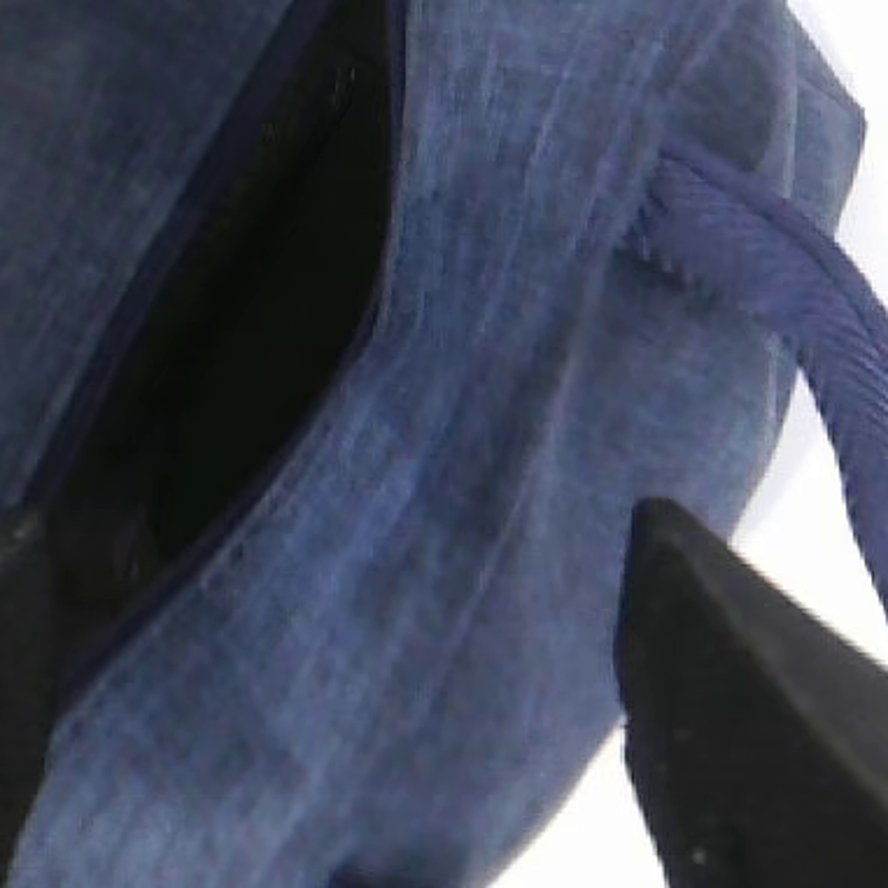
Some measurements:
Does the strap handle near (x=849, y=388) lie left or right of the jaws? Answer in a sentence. In the photo, the strap handle near (x=849, y=388) is found to the right of the gripper.
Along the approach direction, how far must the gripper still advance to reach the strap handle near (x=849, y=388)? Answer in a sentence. Along the gripper's pointing direction, the strap handle near (x=849, y=388) lies ahead of the fingertips by 0.026 m.
